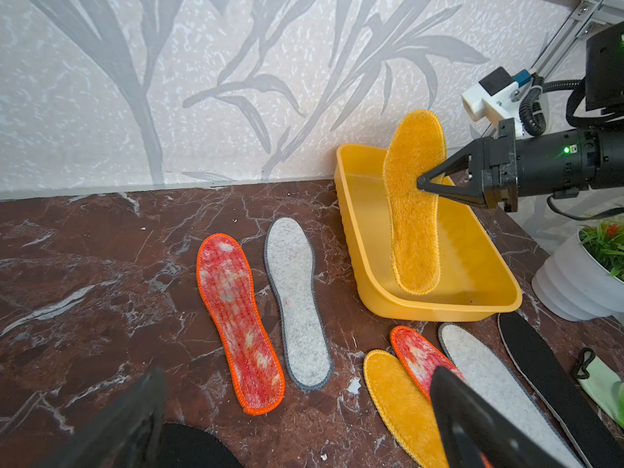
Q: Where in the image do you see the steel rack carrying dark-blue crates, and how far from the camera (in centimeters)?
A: I'd need a view that shows the steel rack carrying dark-blue crates, and this one doesn't.
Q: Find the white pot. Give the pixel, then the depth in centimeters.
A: (583, 291), 43.9 cm
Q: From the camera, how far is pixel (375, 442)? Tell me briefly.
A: 29.6 cm from the camera.
